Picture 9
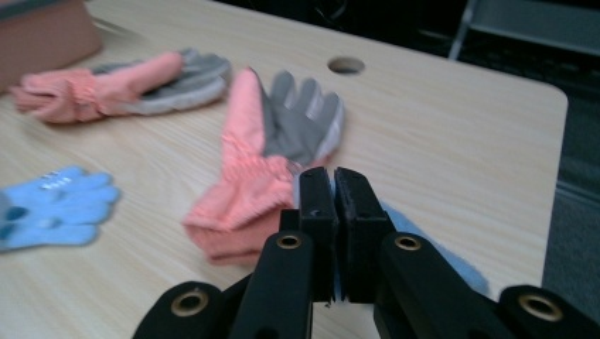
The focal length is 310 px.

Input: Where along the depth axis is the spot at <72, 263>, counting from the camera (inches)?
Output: 9.0 inches
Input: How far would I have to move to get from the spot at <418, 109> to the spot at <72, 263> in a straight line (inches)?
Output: 13.7 inches
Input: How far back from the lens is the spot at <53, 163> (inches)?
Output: 11.8 inches
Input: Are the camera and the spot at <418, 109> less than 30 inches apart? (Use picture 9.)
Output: Yes
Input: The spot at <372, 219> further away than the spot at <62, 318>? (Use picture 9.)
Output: No
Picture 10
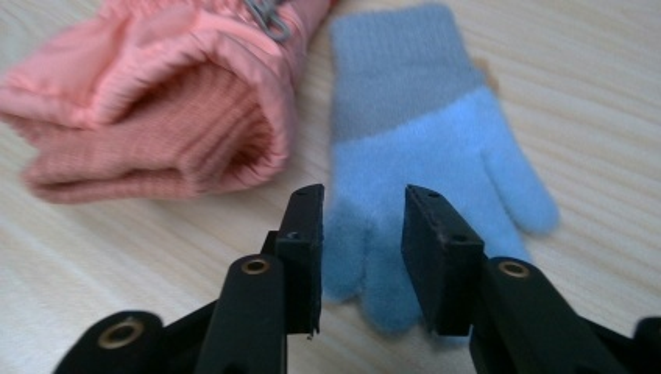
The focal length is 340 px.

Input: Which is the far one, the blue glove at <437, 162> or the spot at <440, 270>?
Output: The blue glove at <437, 162>
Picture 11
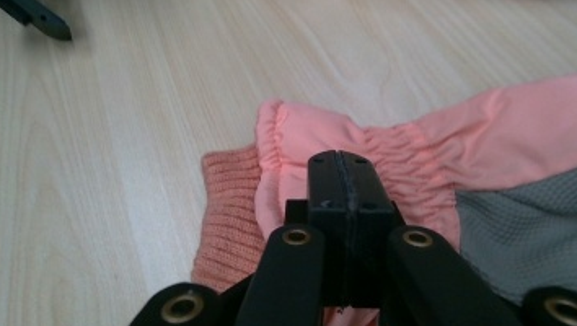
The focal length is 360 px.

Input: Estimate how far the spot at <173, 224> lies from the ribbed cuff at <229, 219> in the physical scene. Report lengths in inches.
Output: 1.2 inches
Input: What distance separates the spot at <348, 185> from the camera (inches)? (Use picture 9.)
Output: 3.6 inches
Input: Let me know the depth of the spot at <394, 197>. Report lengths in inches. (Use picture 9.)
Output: 10.3 inches
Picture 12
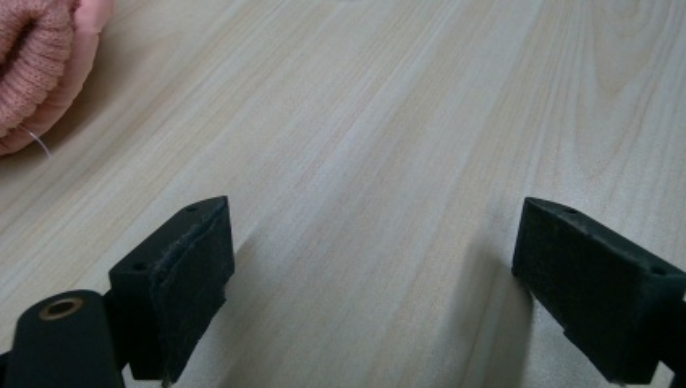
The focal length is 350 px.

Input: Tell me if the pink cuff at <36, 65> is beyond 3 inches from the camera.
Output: Yes
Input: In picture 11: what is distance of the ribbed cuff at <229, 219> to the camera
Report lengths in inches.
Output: 5.8 inches
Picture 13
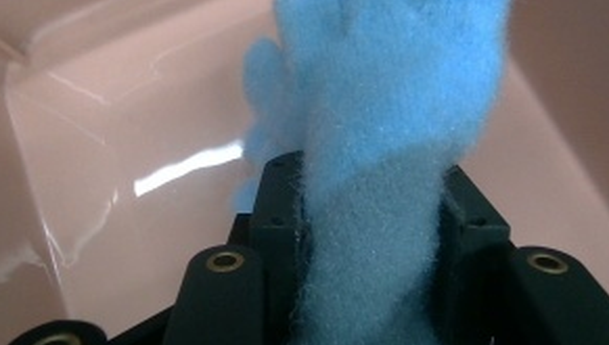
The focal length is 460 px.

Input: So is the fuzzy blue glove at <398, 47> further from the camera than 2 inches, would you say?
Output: Yes
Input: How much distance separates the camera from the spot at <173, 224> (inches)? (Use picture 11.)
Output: 6.4 inches
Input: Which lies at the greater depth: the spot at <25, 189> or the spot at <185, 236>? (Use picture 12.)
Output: The spot at <25, 189>
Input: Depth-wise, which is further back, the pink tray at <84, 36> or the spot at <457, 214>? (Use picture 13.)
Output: The pink tray at <84, 36>
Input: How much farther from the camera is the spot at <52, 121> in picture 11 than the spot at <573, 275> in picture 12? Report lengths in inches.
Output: 4.9 inches
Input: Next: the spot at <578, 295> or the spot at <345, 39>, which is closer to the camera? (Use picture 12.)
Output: The spot at <578, 295>
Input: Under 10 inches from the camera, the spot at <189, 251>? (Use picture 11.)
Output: Yes
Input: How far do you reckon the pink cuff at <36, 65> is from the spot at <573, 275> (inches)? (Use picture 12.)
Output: 5.7 inches
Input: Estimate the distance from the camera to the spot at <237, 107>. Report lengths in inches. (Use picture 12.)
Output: 5.2 inches
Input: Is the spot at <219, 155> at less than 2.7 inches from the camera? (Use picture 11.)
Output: No
